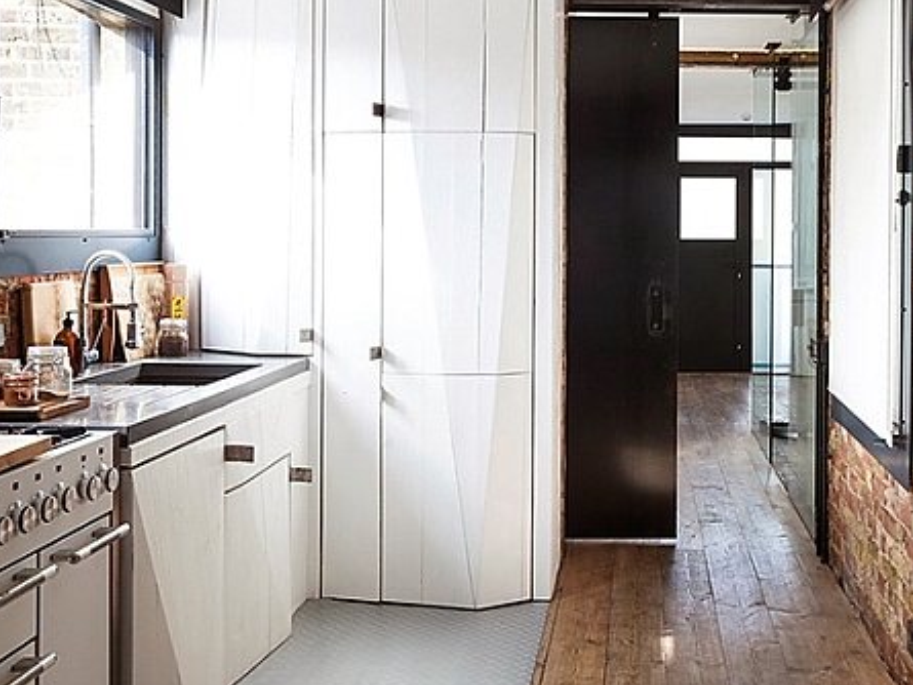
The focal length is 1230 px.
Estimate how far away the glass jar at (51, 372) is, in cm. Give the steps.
Endpoints: (52, 345), (52, 396)
Physical size ≈ 13.4 cm
Apparent size = 396 − 345 = 51 px
Distance = focal length × physical size ÷ apparent size = 1230 × 13.4 ÷ 51 = 323.2 cm
